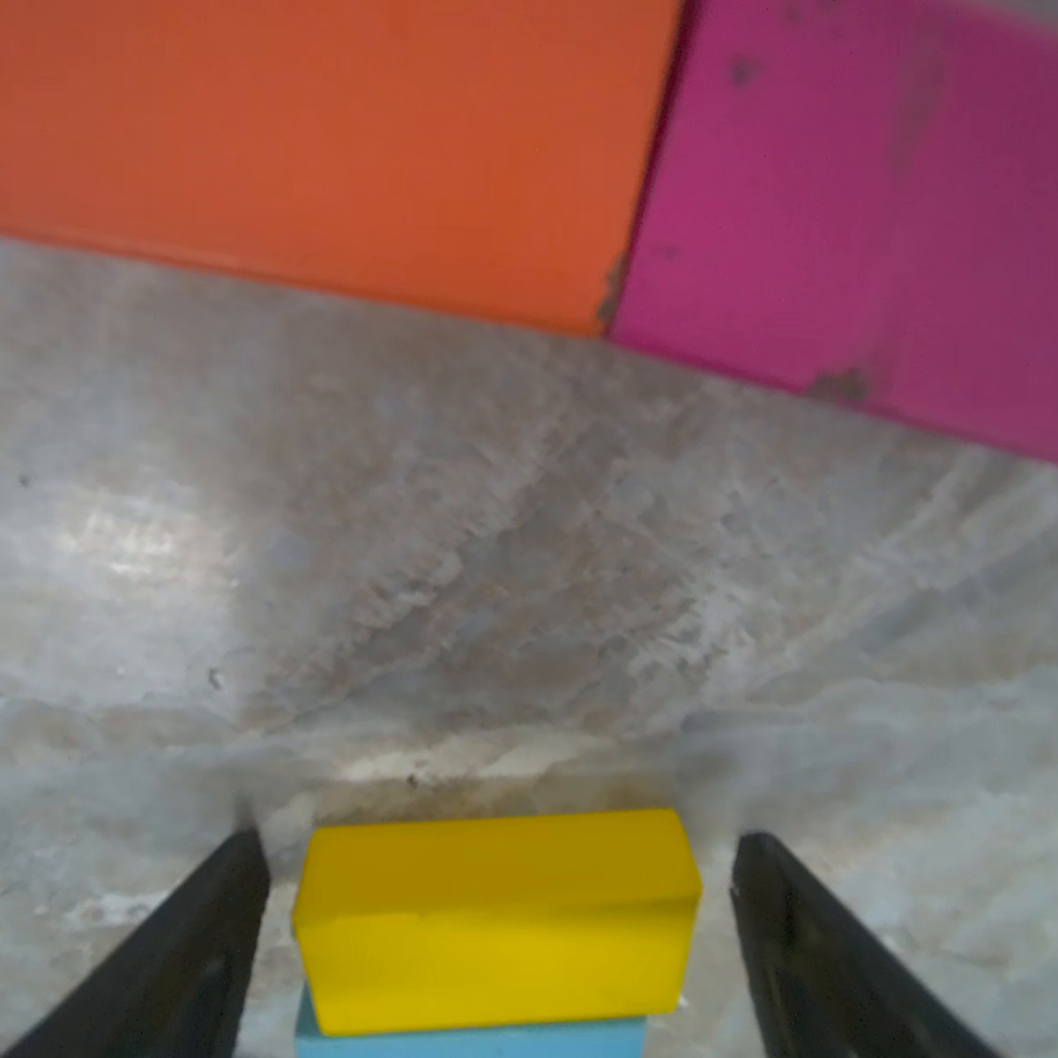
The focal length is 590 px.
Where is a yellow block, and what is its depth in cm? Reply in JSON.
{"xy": [462, 923], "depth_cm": 8.2}
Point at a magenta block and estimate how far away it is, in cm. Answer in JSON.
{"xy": [962, 229], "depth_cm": 5.3}
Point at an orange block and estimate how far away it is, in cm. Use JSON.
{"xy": [380, 148], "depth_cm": 4.7}
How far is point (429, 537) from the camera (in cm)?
7.7
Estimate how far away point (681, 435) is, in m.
0.07
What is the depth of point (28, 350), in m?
0.06
